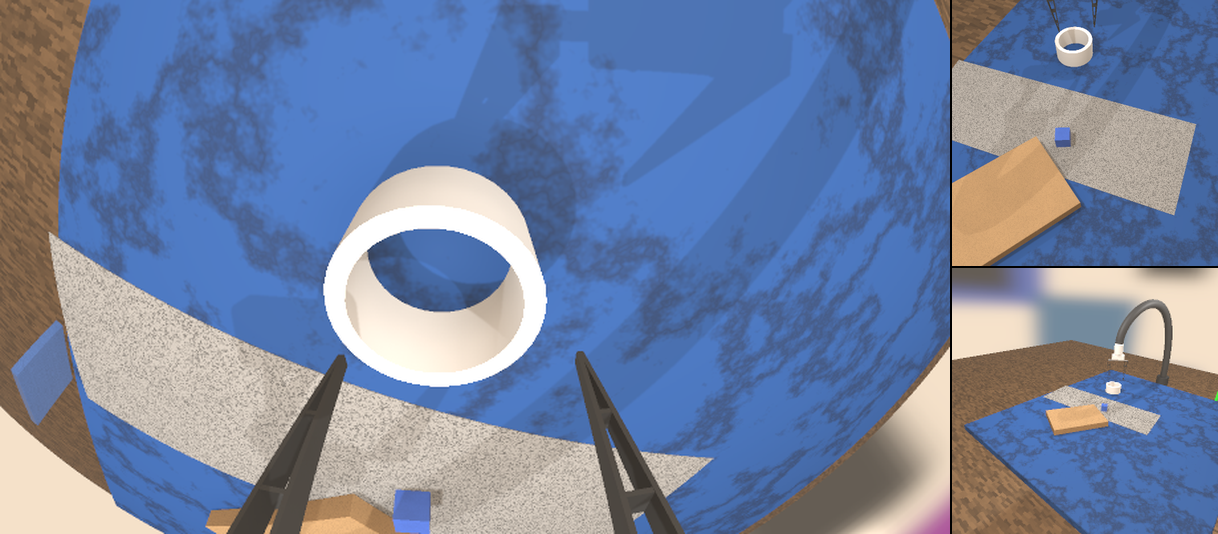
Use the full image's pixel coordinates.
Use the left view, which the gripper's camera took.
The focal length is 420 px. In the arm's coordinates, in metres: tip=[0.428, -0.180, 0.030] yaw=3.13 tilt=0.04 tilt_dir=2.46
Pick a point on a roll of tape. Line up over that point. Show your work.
Roll of tape: pixel (425, 333)
Spot straight below the gripper: (459, 251)
Gap right in the picture: about -0.020 m
Gap up in the picture: about -0.037 m
Picture right, in the arm's axes = (cos(yaw), sin(yaw)) = (cos(3.13), sin(3.13)) = (-1.000, 0.012)
Picture up, in the arm's axes = (-sin(yaw), cos(yaw)) = (-0.012, -1.000)
Move = gap right * picture right + gap up * picture up = -0.020 * (-1.000, 0.012) + (-0.037) * (-0.012, -1.000) = (0.020, 0.037) m
Goal = tip + move = (0.428, -0.180) + (0.020, 0.037) = (0.448, -0.143) m
Length of the move = sqrt(0.020^2 + 0.037^2) = 0.042 m
Lined up to begin with (within 0.02 m)? 0.042 >= 0.02, so no
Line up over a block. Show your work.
Block: pixel (412, 512)
Spot straight below the gripper: (459, 251)
Gap right in the picture: about -0.057 m
Gap up in the picture: about -0.246 m
Picture right, in the arm's axes = (cos(yaw), sin(yaw)) = (cos(3.13), sin(3.13)) = (-1.000, 0.012)
Picture up, in the arm's axes = (-sin(yaw), cos(yaw)) = (-0.012, -1.000)
Move = gap right * picture right + gap up * picture up = -0.057 * (-1.000, 0.012) + (-0.246) * (-0.012, -1.000) = (0.060, 0.245) m
Goal = tip + move = (0.428, -0.180) + (0.060, 0.245) = (0.488, 0.065) m
Length of the move = sqrt(0.060^2 + 0.245^2) = 0.252 m
Lined up to begin with (within 0.02 m)? 0.252 >= 0.02, so no
